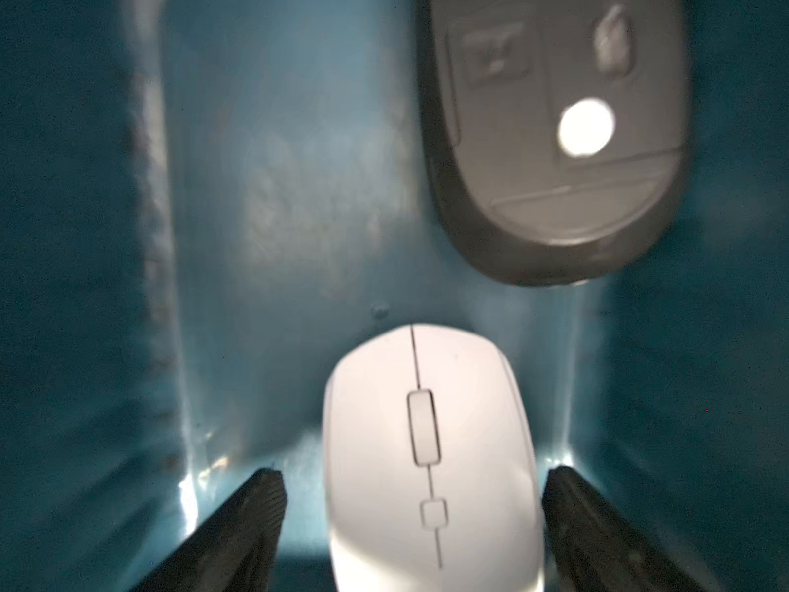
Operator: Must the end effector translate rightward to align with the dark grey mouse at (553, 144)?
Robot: Yes
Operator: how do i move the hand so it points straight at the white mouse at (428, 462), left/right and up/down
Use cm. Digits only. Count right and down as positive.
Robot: [0.5, -1.5]
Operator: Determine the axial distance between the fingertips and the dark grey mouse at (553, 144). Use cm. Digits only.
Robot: 1.2
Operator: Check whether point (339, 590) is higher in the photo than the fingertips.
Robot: No
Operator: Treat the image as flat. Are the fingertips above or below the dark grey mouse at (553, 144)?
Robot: Below
